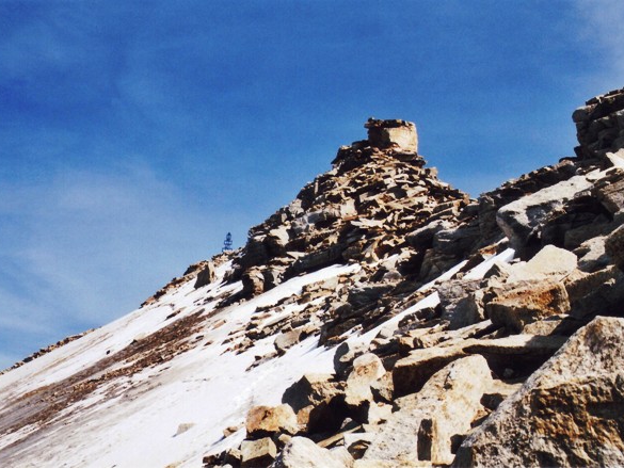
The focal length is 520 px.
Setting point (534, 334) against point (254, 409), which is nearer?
point (534, 334)

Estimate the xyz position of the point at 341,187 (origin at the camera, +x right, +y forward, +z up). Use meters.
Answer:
(2.87, 49.86, 4.51)

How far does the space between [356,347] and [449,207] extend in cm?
2279

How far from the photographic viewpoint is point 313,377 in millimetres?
8430

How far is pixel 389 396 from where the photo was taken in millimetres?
6689

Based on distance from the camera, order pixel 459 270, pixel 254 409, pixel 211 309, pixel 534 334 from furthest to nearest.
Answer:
1. pixel 211 309
2. pixel 459 270
3. pixel 254 409
4. pixel 534 334

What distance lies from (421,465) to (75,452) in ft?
44.4

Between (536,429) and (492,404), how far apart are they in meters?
1.84

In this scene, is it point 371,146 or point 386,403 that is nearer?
point 386,403

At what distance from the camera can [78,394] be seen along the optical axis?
84.2 ft

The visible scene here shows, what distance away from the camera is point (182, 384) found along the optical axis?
18008 mm

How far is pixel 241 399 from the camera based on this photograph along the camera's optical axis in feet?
43.0

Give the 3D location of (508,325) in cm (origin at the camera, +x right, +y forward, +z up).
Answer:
(257, 680, -120)

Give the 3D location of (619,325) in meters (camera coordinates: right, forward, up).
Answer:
(2.20, 3.72, -0.66)

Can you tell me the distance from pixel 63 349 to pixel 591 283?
51.9 m

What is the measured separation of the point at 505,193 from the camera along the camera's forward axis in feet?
65.5

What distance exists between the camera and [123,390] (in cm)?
2194

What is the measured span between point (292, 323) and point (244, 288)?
16359 mm

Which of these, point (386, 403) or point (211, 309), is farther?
point (211, 309)

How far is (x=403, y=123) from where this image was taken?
6134 cm

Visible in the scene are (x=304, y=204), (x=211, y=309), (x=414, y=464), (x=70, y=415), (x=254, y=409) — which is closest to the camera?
(x=414, y=464)

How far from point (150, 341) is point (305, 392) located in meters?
27.9

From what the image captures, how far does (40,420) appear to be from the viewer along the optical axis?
75.8 ft
